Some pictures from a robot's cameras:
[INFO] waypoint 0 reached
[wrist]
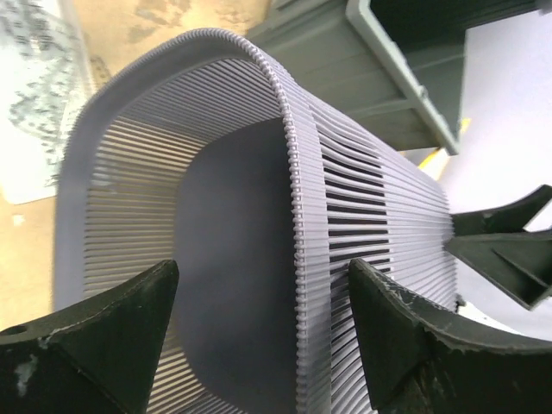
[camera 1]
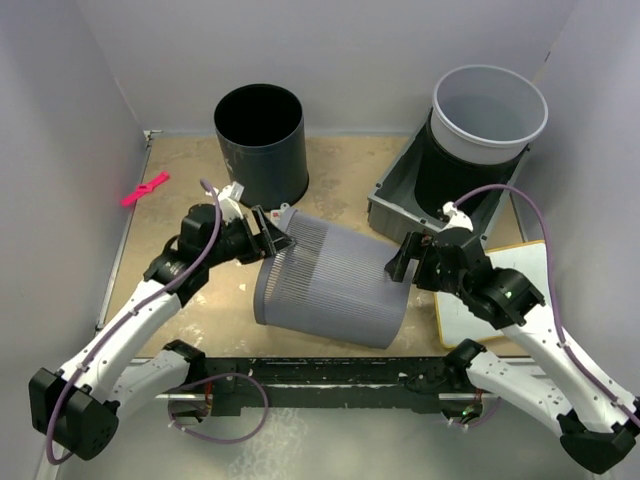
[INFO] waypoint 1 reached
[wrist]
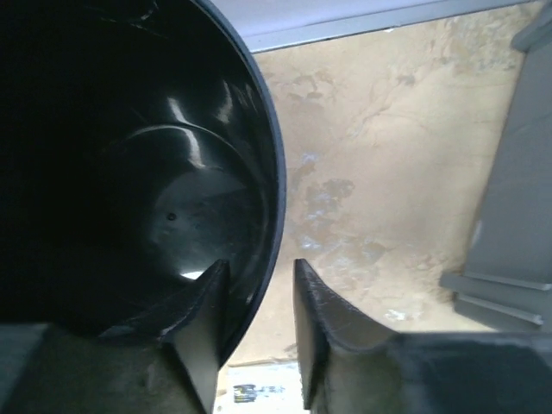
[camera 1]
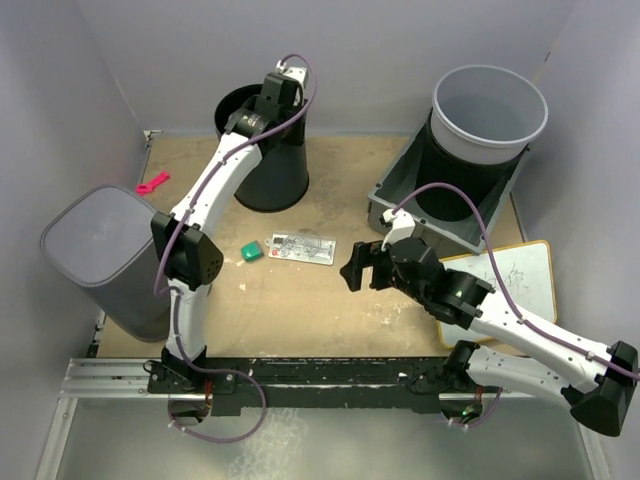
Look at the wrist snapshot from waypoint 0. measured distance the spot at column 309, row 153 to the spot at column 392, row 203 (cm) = 9
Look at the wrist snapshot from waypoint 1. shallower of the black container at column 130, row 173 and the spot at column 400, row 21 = black container at column 130, row 173
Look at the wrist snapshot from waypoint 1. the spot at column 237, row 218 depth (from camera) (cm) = 24
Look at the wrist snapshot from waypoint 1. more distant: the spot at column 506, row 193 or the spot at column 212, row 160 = spot at column 506, row 193
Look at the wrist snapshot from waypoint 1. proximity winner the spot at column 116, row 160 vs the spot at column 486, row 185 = spot at column 116, row 160
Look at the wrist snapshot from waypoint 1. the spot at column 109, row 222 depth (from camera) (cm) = 22
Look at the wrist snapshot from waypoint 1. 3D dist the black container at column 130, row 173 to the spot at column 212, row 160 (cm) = 6
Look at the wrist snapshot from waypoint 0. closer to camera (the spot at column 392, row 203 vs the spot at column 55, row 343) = spot at column 55, row 343
